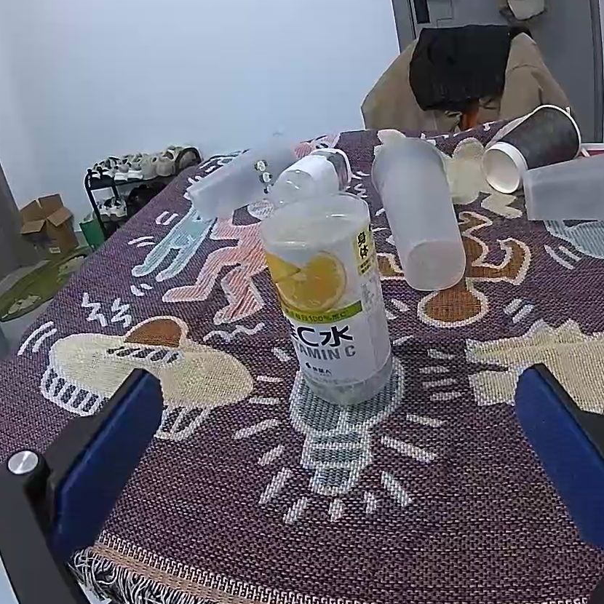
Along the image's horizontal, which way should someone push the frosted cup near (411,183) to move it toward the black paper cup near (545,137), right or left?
right

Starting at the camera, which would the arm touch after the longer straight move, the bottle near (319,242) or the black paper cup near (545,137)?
the black paper cup

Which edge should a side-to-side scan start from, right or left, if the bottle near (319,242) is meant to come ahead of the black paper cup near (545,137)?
left

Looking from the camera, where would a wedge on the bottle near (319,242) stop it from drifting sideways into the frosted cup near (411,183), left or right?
right

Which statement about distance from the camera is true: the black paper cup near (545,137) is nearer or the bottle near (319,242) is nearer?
the bottle is nearer

